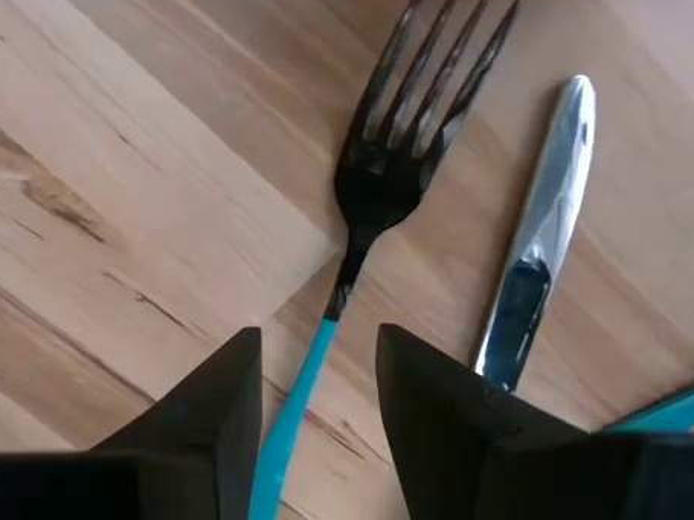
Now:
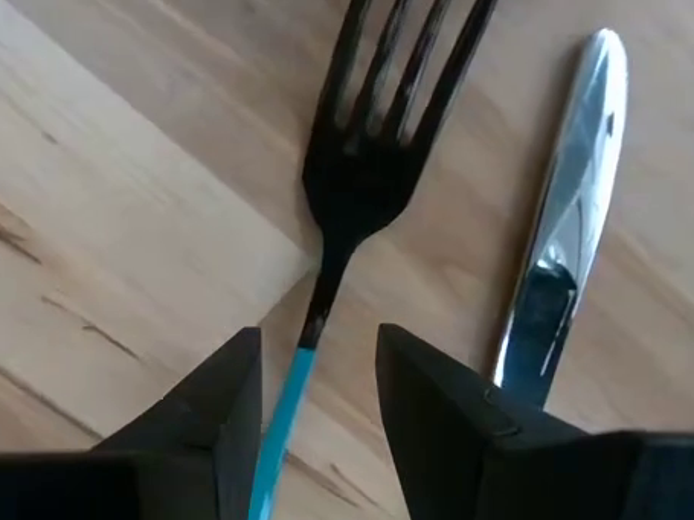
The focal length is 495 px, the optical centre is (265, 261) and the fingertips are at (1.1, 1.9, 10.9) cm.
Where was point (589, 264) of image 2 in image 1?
[561, 259]
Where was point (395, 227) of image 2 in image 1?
[408, 223]
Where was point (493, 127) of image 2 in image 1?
[489, 145]
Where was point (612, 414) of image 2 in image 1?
[575, 381]
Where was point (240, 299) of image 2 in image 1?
[275, 278]
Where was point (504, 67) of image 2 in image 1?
[498, 99]
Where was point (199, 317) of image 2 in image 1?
[238, 293]
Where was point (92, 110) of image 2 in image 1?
[161, 118]
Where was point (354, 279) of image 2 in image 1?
[371, 265]
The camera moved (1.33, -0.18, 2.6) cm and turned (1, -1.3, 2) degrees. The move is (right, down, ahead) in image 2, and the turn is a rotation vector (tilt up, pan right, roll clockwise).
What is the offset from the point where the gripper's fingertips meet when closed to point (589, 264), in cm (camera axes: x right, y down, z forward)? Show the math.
Match in image 1: (561, 259)
Lens distortion: small
With the camera's turn undone = (561, 259) rotated by (-1, 1.3, -2) degrees = (576, 257)
Disparity in x = 576 - 589 = -13 px
Pixels from centre = 576 - 265 = 311 px
Depth = (focal length · move right - pixels from centre · move ahead) / disparity = (495 · 1.33 - 311 · 2.6) / (-13) = (658.35 - 808.6) / (-13) = -150.25 / (-13) = 11.6 cm
Right of the camera = (x - centre x) · depth / focal length = (589 - 265) · 11.6 / 495 = 7.6 cm
Down from the camera = (y - centre y) · depth / focal length = (264 - 261) · 11.6 / 495 = 0.1 cm
Offset = (right, down, depth) - fingertips = (7.6, 0.1, 11.6) - (1.1, 1.9, 10.9) = (6.5, -1.8, 0.7) cm
Is that point where the fingertips would close? no
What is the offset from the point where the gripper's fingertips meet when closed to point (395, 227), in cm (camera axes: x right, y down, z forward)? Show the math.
Match in image 1: (408, 223)
Lens distortion: small
With the camera's turn undone = (408, 223) rotated by (-1, 1.3, -2) degrees = (419, 226)
Disparity in x = 419 - 395 = 24 px
Pixels from centre = 419 - 265 = 154 px
Depth = (focal length · move right - pixels from centre · move ahead) / disparity = (495 · 1.33 - 154 · 2.6) / 24 = (658.35 - 400.4) / 24 = 257.95 / 24 = 10.7 cm
Right of the camera = (x - centre x) · depth / focal length = (395 - 265) · 10.7 / 495 = 2.8 cm
Down from the camera = (y - centre y) · depth / focal length = (227 - 261) · 10.7 / 495 = -0.7 cm
Offset = (right, down, depth) - fingertips = (2.8, -0.7, 10.7) - (1.1, 1.9, 10.9) = (1.7, -2.6, -0.2) cm
Is that point where the fingertips would close? no
